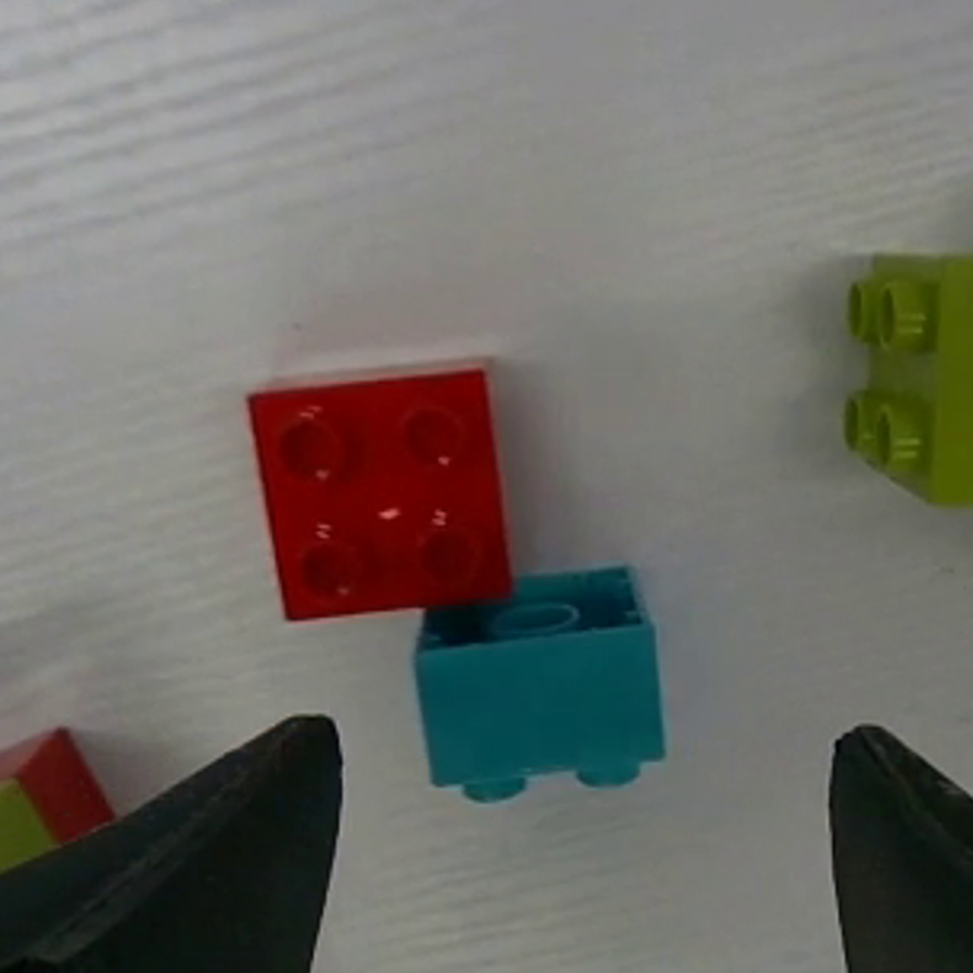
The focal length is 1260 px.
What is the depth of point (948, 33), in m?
0.173
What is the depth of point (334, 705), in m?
0.193
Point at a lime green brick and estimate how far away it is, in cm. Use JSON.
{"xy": [964, 411], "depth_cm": 15.6}
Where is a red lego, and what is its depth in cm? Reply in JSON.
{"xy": [382, 465], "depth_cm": 16.4}
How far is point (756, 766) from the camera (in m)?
0.202
